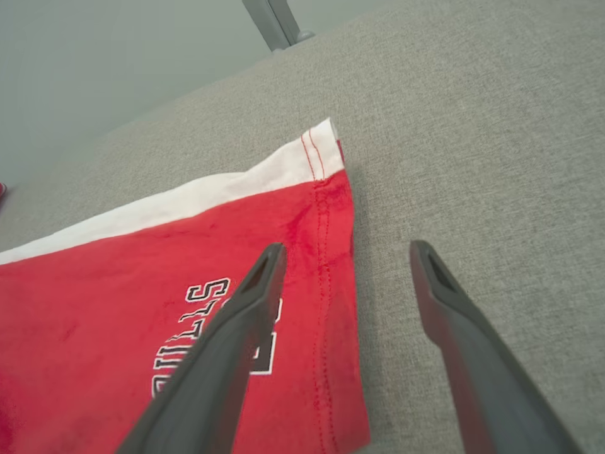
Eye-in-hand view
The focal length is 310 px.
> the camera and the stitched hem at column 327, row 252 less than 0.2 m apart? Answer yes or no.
Yes.
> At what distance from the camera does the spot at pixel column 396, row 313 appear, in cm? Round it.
13 cm.
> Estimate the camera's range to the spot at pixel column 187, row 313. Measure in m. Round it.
0.16 m.
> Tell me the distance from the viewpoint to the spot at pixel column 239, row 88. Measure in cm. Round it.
30 cm.
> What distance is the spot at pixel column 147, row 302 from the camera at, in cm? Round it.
18 cm.
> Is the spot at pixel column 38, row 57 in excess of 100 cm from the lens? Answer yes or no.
No.
